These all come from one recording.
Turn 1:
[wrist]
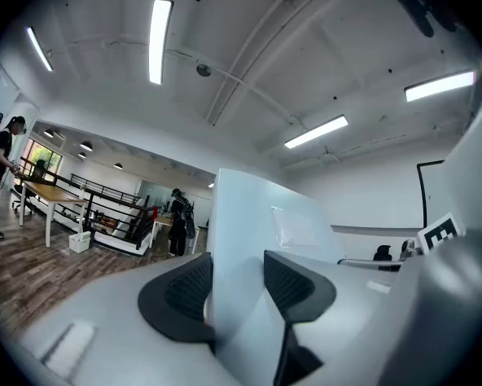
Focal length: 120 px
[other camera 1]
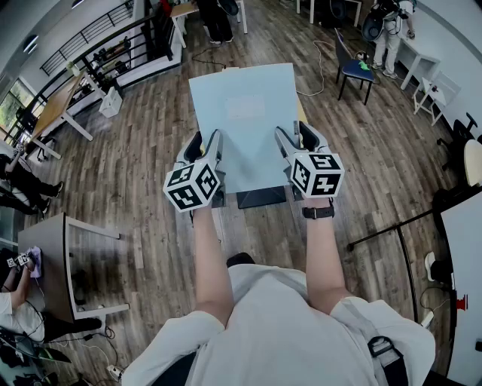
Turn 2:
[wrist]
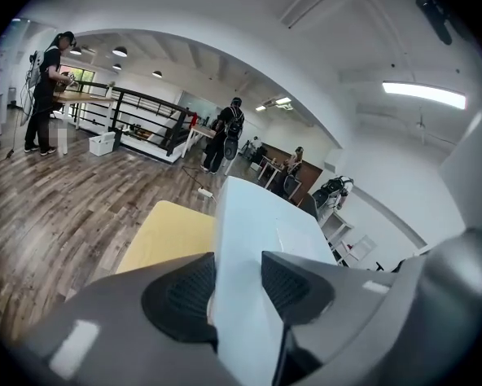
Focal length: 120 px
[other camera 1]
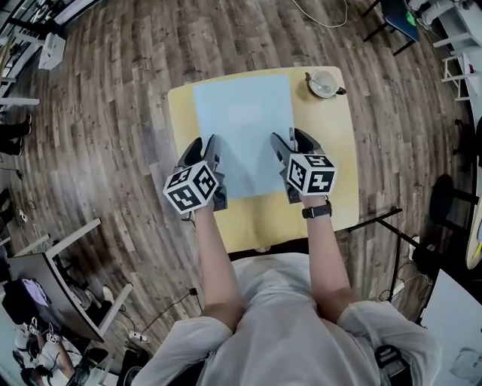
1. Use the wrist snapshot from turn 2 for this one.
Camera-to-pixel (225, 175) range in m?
3.04 m
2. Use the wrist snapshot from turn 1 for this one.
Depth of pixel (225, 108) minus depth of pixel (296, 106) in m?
0.34 m
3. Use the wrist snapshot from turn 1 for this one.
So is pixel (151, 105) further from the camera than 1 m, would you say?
Yes
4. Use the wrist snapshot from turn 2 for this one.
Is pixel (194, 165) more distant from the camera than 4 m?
No
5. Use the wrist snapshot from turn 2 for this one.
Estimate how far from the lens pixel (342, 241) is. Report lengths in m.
1.94 m
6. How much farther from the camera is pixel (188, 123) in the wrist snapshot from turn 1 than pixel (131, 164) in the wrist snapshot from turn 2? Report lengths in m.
1.24 m
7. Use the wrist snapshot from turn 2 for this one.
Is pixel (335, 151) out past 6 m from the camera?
No
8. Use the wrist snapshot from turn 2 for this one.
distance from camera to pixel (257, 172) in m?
5.80 m
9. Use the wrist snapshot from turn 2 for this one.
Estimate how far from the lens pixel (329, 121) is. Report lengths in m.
2.22 m
